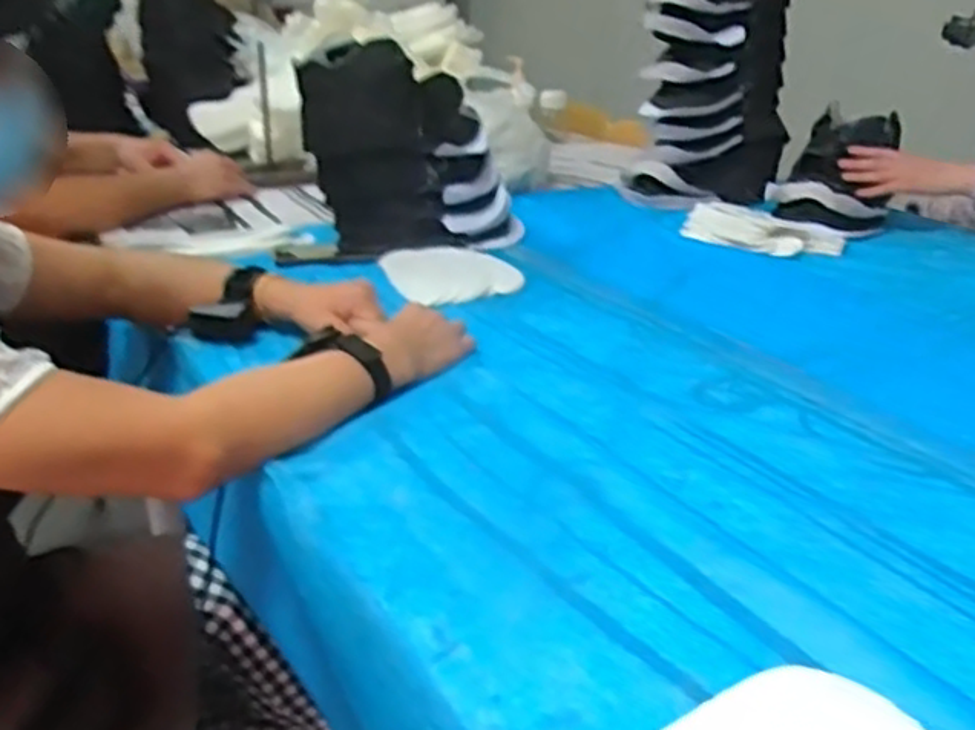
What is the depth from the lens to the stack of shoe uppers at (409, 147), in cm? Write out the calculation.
Edges: (366, 42), (433, 246)
Real span across the line of sight ≈ 28.6 cm
Span in pixels = sqrt((433 - 366)^2 + (246 - 42)^2) = 215 px
Focal length ≈ 900 px
Depth = focal length * real span / span in pixels = 900 * 28.6 / 215 = 119.7 cm
